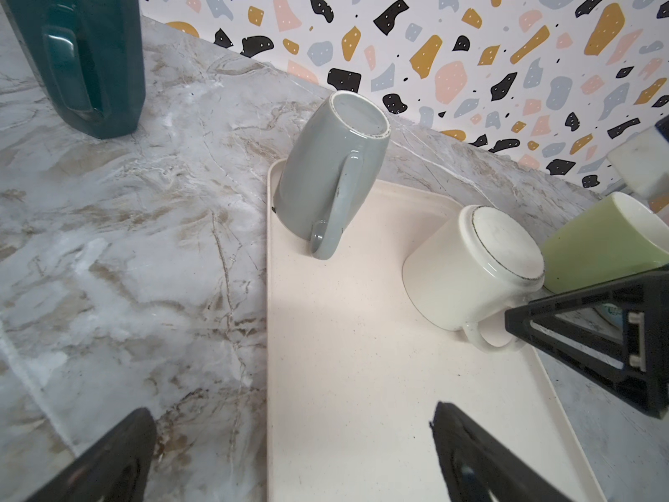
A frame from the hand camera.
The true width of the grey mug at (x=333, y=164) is 7.0 centimeters.
